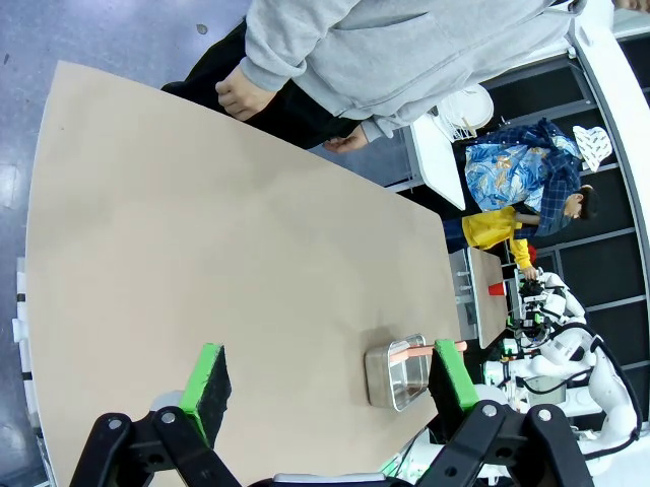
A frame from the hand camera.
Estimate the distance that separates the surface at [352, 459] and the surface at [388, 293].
352 mm

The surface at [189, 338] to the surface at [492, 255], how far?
2617 mm

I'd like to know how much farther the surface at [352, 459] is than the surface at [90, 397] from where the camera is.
288 mm

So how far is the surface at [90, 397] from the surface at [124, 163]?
236 mm

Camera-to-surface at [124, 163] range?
343 mm

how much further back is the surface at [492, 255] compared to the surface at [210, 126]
2124 mm

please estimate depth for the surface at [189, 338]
372 mm

